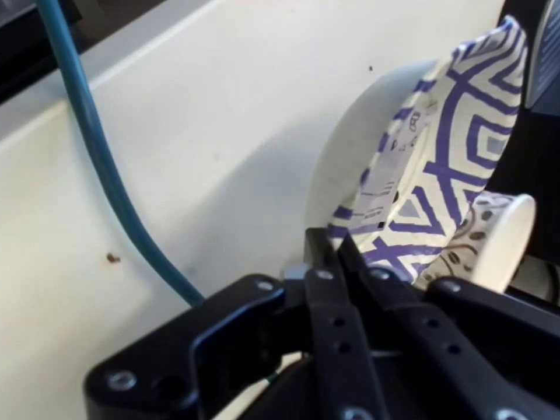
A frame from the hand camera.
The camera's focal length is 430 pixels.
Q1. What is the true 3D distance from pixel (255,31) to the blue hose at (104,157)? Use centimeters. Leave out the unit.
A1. 10.3

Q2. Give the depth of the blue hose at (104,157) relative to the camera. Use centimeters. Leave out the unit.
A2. 16.8

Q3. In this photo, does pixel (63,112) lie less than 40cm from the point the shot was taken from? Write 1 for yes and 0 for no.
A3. 1

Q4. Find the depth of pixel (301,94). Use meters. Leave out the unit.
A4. 0.256

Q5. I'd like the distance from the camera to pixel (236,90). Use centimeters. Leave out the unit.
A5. 22.1

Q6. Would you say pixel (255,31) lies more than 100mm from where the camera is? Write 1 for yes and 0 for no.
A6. 1

